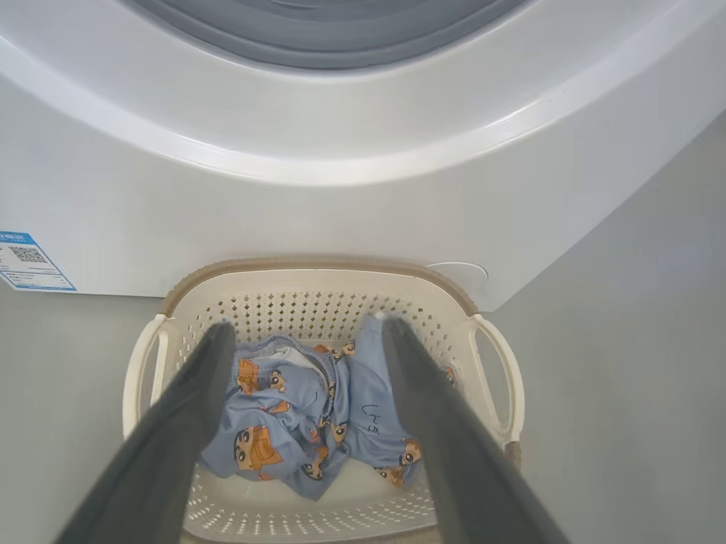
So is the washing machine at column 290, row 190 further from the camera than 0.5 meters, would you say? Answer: Nope.
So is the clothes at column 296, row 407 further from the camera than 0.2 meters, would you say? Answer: Yep.
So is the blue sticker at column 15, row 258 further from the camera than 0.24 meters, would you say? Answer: Yep.
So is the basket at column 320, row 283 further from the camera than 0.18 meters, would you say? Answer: Yep.
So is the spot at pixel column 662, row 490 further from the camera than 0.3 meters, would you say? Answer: Yep.
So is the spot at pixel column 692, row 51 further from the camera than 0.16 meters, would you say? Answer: Yep.
